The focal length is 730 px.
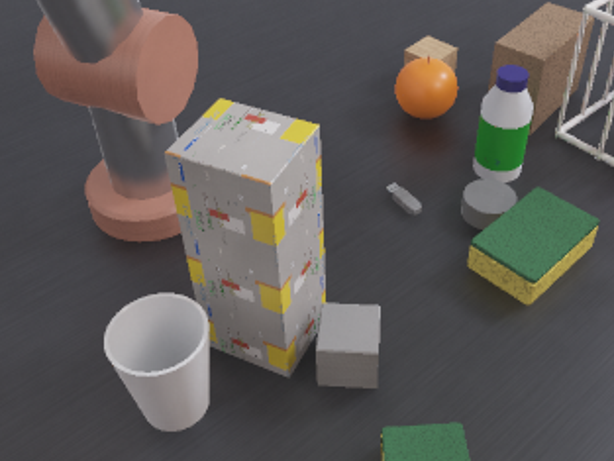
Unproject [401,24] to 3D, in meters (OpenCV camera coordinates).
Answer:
(0.132, -0.287, 1.010)

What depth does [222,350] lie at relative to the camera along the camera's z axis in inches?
24.41

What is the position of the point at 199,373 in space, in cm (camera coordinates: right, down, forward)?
(-7.6, 10.2, 53.2)

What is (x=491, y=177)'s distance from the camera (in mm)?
759

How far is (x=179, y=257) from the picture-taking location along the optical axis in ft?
2.306

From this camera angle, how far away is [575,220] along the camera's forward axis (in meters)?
0.666

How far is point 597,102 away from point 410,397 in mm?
462

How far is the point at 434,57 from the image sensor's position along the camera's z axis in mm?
858

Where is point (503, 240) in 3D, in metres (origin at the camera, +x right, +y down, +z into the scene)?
(0.177, 0.009, 0.652)

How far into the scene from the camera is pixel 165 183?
710 millimetres

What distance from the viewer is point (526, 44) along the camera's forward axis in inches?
30.44

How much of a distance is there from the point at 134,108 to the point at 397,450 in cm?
34.1

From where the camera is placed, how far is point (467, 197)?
713mm

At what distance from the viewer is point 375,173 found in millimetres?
780
